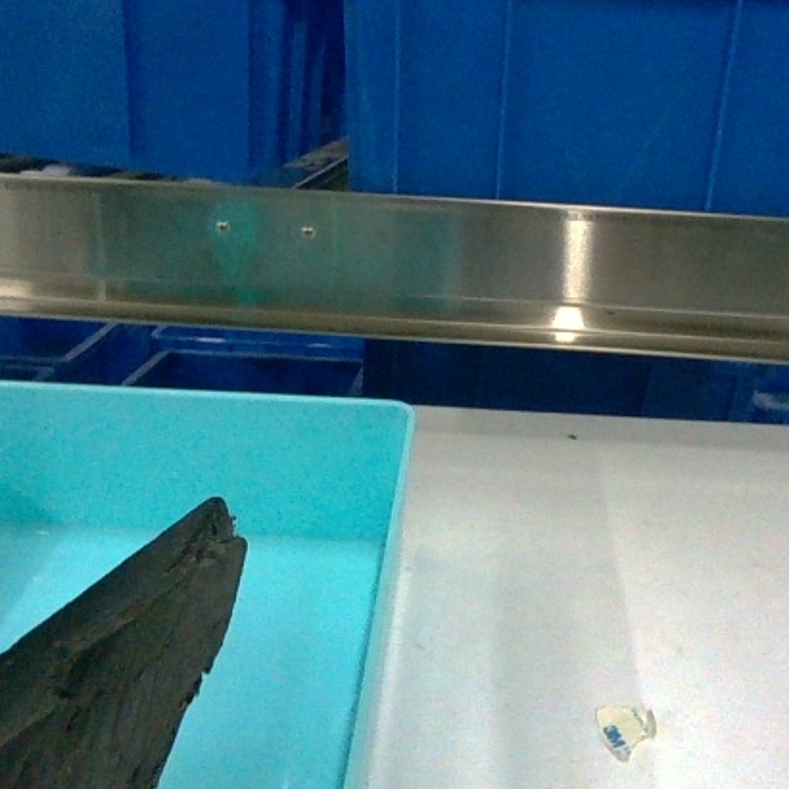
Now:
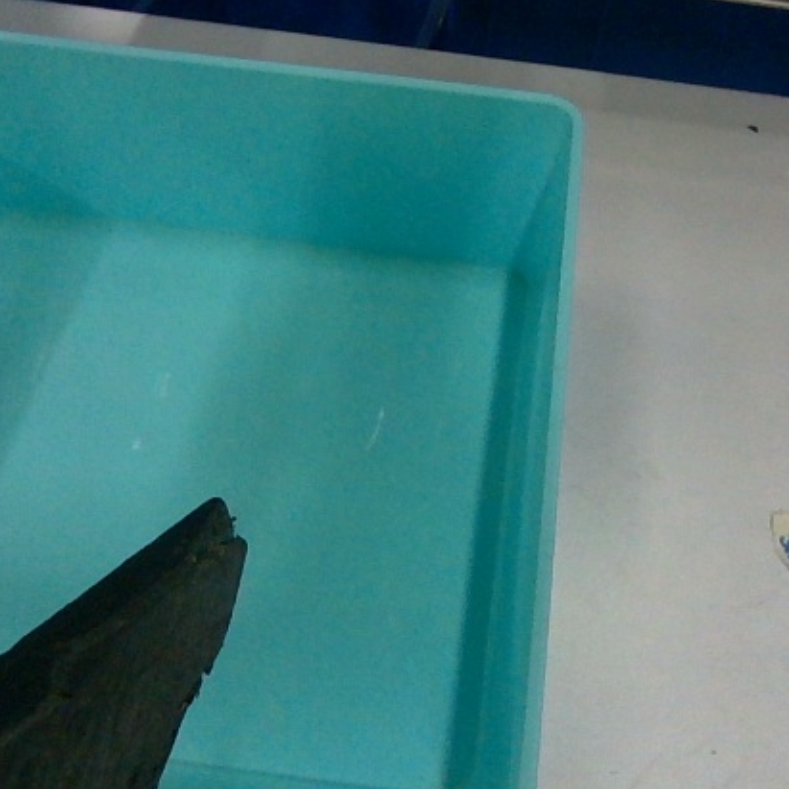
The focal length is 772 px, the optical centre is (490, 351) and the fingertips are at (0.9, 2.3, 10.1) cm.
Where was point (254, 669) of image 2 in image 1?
out of view
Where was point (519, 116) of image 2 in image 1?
[371, 416]
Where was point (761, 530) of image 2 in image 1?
[587, 723]
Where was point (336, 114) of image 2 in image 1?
[244, 425]
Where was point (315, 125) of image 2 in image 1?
[228, 435]
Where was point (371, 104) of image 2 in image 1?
[268, 415]
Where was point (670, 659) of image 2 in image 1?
out of view
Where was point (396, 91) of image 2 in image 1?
[284, 404]
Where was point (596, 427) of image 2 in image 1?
[450, 654]
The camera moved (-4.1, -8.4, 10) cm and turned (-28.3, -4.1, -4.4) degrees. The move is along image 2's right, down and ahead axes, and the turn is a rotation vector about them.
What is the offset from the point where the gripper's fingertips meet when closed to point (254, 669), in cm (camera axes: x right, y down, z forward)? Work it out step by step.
Same point in image 1: out of view, so can't triangulate
Depth ~ 26.9 cm
Right of the camera = (x - centre x) * depth / focal length = (254 - 490) * 26.9 / 772 = -8.2 cm
Down from the camera = (y - centre y) * depth / focal length = (669 - 351) * 26.9 / 772 = 11.1 cm
Offset = (right, down, depth) - fingertips = (-8.2, 11.1, 26.9) - (0.9, 2.3, 10.1) = (-9.1, 8.8, 16.8) cm
Between the fingers? no
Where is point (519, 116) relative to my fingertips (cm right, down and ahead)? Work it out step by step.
Same point in image 1: (371, 416)
Lens distortion: small
Without the rotation = (371, 416) rotated by (28.3, 4.1, 4.4) degrees = (431, 9)
Parallax in y = 9 - 116 = -107 px
Pixels from centre = 9 - 351 = -342 px
Depth = (focal length * move down - pixels from centre * move ahead) / parallax = (772 * (-8.4) - (-342) * 10) / (-107) = (-6484.8 - (-3420)) / (-107) = -3064.8 / (-107) = 28.6 cm
Right of the camera = (x - centre x) * depth / focal length = (519 - 490) * 28.6 / 772 = 1.1 cm
Down from the camera = (y - centre y) * depth / focal length = (116 - 351) * 28.6 / 772 = -8.7 cm
Offset = (right, down, depth) - fingertips = (1.1, -8.7, 28.6) - (0.9, 2.3, 10.1) = (0.2, -11.0, 18.5) cm
Between the fingers? no
